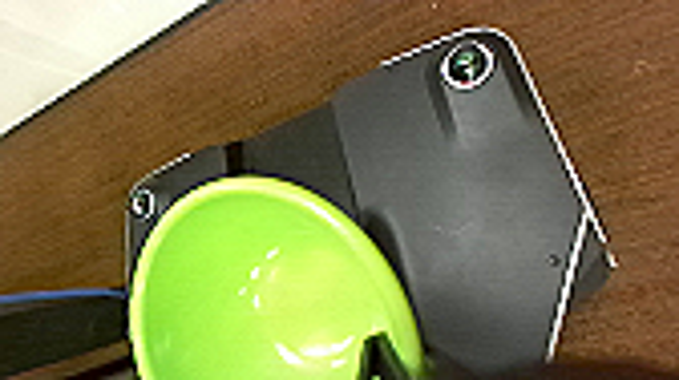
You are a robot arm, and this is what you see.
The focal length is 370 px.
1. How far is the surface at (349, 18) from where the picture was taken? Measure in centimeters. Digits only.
73.3
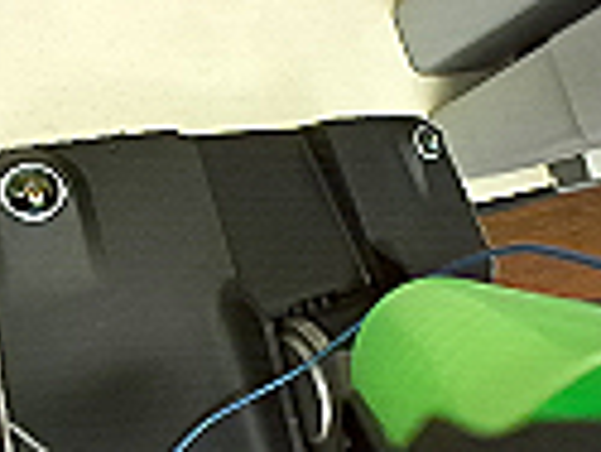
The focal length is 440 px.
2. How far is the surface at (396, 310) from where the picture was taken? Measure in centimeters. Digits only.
16.2
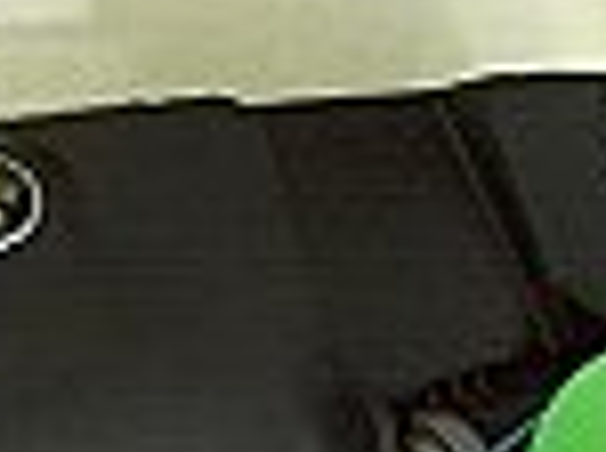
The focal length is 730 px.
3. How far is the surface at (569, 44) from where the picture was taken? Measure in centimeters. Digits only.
101.8
